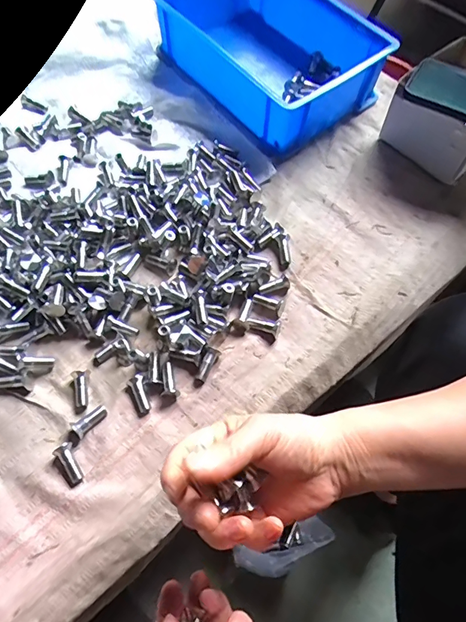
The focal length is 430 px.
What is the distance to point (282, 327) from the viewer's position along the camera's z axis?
46.8 cm

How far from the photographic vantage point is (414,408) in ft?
0.93

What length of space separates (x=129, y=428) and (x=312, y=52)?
61.7cm

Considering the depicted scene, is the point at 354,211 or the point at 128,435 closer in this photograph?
the point at 128,435

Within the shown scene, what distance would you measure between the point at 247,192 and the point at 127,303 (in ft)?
0.68

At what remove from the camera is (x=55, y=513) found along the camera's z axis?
376 millimetres

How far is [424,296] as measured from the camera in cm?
52.0

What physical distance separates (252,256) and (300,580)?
475mm

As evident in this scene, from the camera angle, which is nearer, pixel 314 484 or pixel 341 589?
pixel 314 484

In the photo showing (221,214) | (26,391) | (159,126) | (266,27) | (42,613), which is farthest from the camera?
(266,27)

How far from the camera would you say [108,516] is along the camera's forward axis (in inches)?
14.42

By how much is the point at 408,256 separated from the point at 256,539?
15.15 inches

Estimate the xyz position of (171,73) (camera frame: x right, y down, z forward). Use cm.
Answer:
(-9.4, -35.8, 66.0)

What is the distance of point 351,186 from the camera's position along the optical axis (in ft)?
1.87

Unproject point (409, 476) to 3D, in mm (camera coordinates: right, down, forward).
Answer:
(113, 106, 273)

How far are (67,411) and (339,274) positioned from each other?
33.0cm

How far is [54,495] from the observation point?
380 millimetres

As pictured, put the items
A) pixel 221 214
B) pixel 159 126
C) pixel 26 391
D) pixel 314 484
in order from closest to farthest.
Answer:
pixel 314 484 < pixel 26 391 < pixel 221 214 < pixel 159 126

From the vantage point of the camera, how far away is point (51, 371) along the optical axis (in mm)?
438

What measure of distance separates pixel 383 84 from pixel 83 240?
50.4cm

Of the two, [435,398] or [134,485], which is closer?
[435,398]

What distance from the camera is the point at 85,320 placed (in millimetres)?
451

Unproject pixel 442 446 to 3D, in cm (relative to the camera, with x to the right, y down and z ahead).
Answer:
(13.1, 8.5, 26.7)
